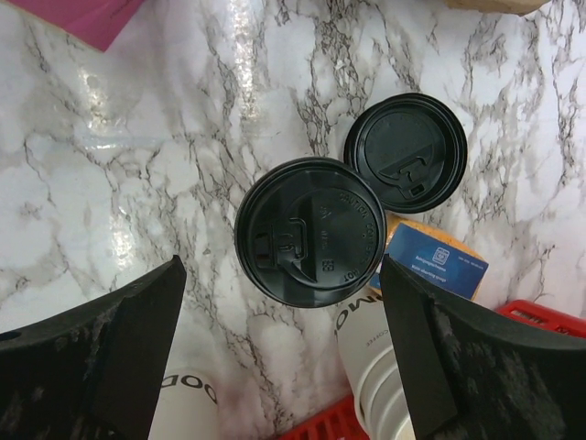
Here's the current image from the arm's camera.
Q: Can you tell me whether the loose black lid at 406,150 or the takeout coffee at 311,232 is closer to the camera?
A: The takeout coffee is closer.
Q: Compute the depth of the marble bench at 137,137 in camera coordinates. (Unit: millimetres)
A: Roughly 287 mm.
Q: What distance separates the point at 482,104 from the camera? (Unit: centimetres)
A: Depth: 32.8 cm.
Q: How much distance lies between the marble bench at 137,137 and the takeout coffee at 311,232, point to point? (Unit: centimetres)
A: The distance is about 17.5 cm.
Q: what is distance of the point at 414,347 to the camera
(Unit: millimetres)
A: The camera is 109 mm from the point at 414,347.
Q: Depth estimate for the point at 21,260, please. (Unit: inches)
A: Around 11.4 in.
